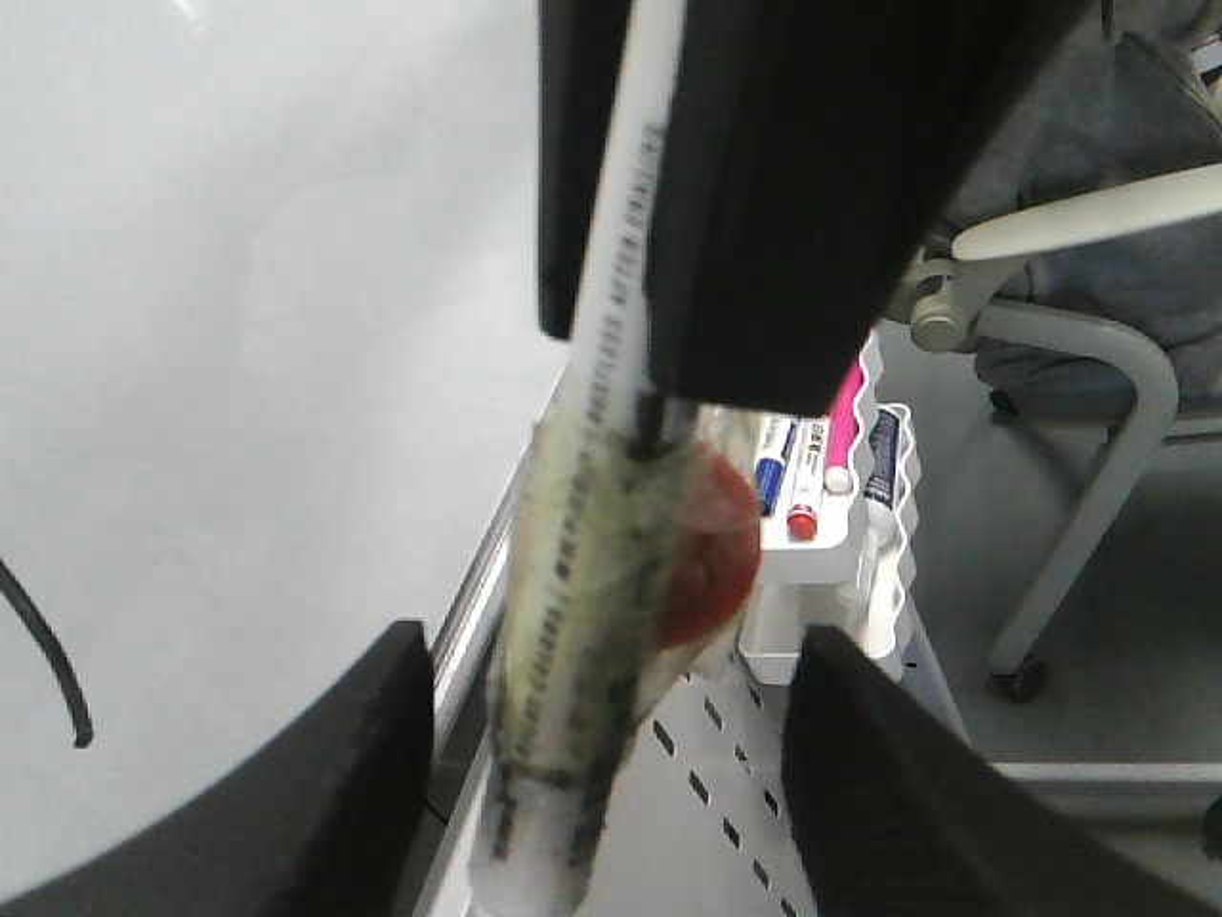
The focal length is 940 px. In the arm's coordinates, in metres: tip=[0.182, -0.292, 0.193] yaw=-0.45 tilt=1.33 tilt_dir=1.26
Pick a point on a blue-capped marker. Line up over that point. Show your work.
Blue-capped marker: at (770, 478)
Going straight down, the gripper lands at: (608, 688)
Gap right in the image ≈ -0.025 m (as if seen from straight overhead; perspective puts the point's pixel right of the landing spot)
Gap up in the image ≈ 0.313 m
Image right, in the arm's axes = (cos(yaw), sin(yaw)) = (cos(-0.45), sin(-0.45)) = (0.900, -0.435)
Image up, in the arm's axes = (-sin(yaw), cos(yaw)) = (0.435, 0.900)
Move = gap right × image right + gap up × image up = -0.025 × (0.900, -0.435) + 0.313 × (0.435, 0.900) = (0.114, 0.293) m
Goal = tip + move = (0.182, -0.292) + (0.114, 0.293) = (0.296, 0.001) m
Length of the move = √(0.114² + 0.293²) = 0.314 m
Lined up before the move (within 0.02 m)? 0.314 ≥ 0.02, so no
